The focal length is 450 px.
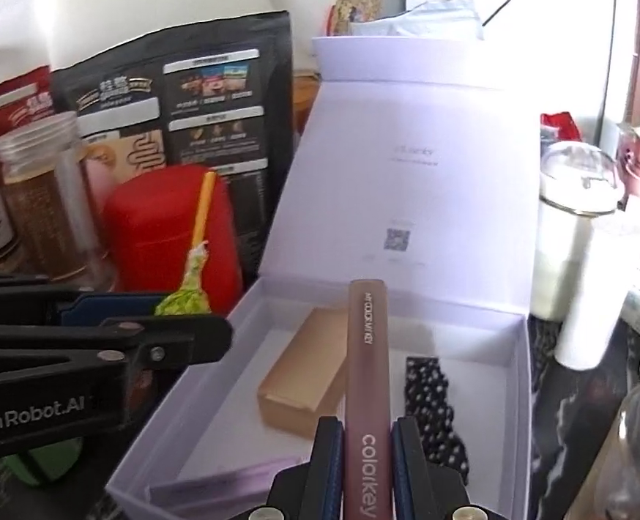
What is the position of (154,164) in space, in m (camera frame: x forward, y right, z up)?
(0.390, -0.153, 0.090)

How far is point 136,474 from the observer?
23.1 centimetres

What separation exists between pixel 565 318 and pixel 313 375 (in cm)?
21.7

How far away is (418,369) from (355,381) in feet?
0.591

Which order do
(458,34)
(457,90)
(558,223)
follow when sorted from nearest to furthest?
(558,223), (457,90), (458,34)

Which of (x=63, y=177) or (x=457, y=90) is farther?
(x=457, y=90)

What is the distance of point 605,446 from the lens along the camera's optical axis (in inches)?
6.93

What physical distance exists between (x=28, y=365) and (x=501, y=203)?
0.344 meters

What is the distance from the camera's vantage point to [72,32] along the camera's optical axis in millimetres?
380

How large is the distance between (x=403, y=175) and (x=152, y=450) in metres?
0.291

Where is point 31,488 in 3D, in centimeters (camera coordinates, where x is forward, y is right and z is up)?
(26.0, -22.7, -16.3)

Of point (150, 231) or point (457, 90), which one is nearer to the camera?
point (150, 231)

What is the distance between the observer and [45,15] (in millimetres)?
352

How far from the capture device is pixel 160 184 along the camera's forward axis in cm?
32.9

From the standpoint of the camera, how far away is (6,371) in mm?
89

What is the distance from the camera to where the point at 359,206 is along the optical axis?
38.0cm

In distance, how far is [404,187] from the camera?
1.233ft

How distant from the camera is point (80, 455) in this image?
289 millimetres

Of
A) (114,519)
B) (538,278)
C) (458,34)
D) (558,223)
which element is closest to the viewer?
(114,519)

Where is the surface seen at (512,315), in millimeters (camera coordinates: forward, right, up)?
(315, 144, -40)

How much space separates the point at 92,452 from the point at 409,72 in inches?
17.21

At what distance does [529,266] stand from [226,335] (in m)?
0.250

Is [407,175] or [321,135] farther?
[321,135]
